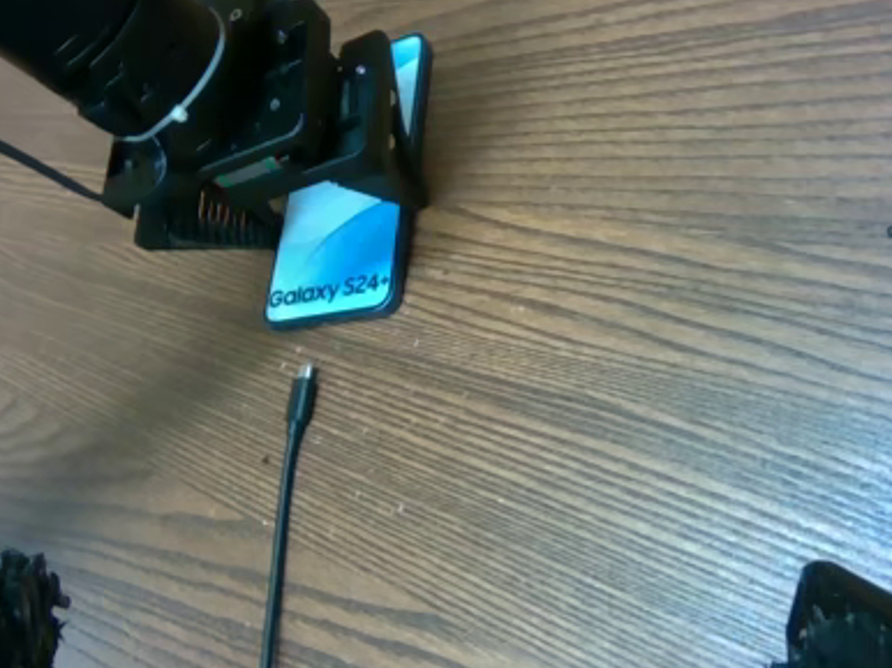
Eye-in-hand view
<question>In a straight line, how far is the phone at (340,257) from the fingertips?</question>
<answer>269 millimeters</answer>
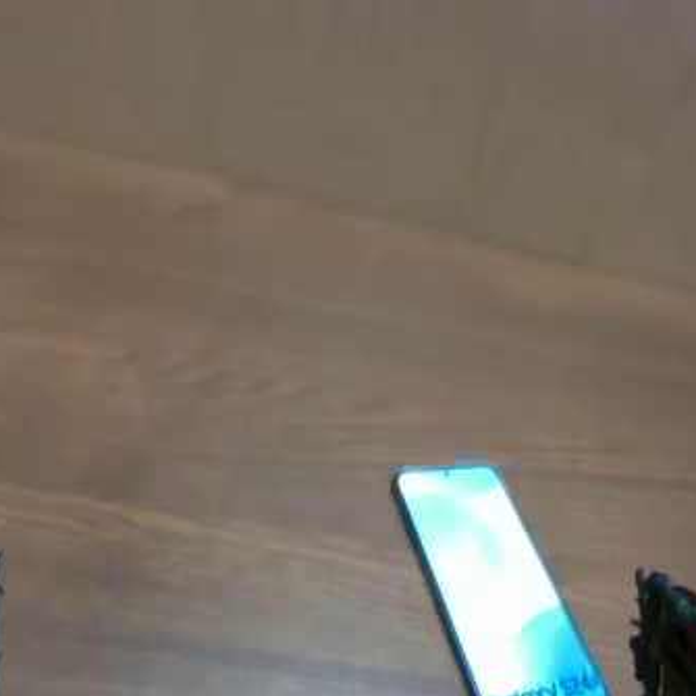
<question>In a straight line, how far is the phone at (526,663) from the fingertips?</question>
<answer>308 millimeters</answer>
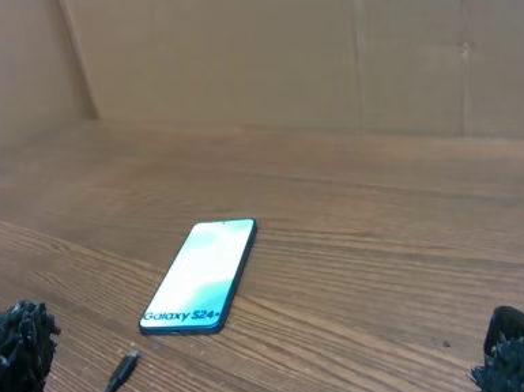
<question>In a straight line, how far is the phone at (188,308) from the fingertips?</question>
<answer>305 millimeters</answer>
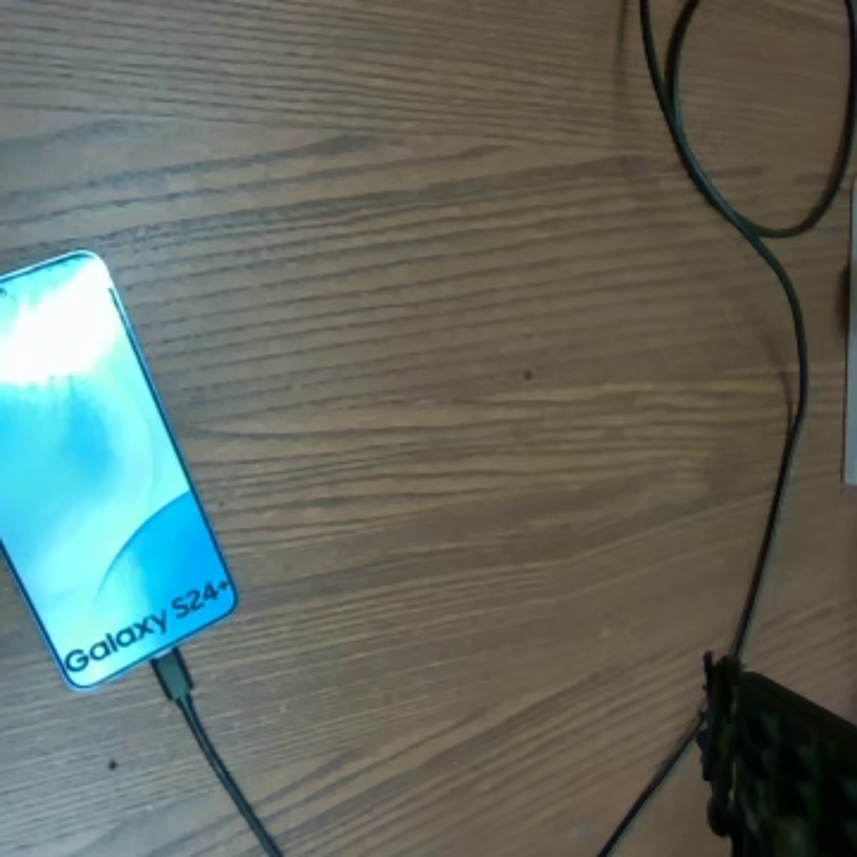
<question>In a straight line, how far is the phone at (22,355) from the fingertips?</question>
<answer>226 millimeters</answer>
